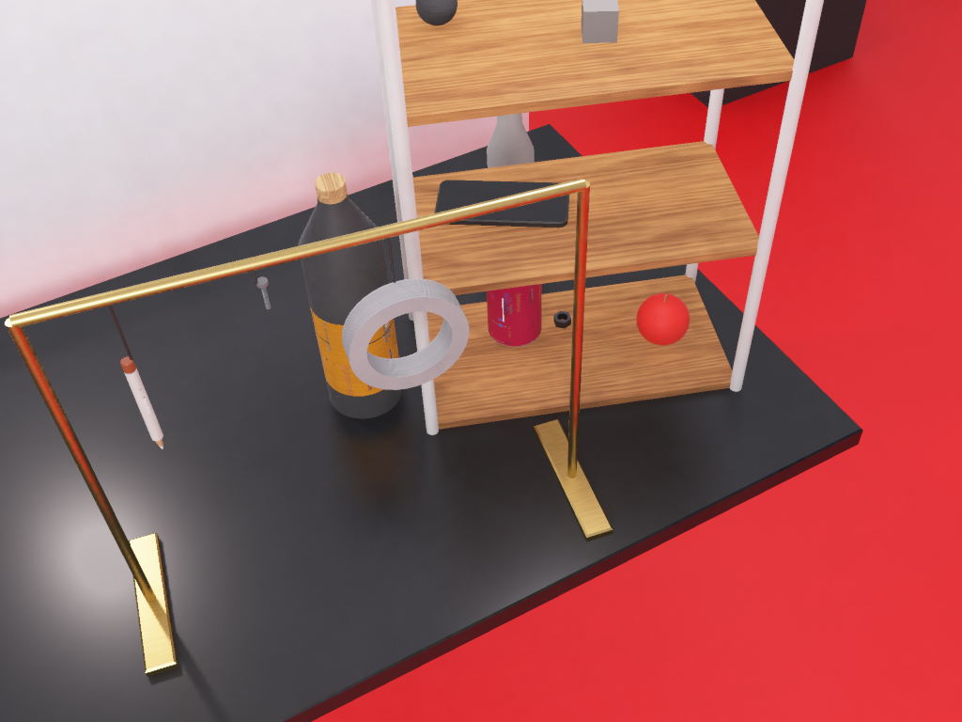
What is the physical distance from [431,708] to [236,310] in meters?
0.742

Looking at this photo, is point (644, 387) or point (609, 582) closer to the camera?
point (644, 387)

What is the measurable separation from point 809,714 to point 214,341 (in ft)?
3.553

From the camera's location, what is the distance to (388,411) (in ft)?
4.159

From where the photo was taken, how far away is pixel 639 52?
3.249 feet

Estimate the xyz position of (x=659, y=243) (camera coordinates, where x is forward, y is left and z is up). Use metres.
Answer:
(1.123, -0.185, 0.122)

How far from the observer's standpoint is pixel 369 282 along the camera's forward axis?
1118mm

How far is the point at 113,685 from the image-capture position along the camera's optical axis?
41.10 inches

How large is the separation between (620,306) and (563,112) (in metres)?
1.579

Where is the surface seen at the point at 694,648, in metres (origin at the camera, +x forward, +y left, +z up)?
(1.780, -0.352, -0.473)

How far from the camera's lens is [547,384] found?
1.274m

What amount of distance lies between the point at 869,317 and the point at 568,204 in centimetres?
133.5

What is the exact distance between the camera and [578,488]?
116.8 centimetres

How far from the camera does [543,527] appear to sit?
114.9 cm

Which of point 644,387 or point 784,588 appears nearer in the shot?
point 644,387

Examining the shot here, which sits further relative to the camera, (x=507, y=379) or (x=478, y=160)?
(x=478, y=160)

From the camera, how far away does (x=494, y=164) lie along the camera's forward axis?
1.365 metres
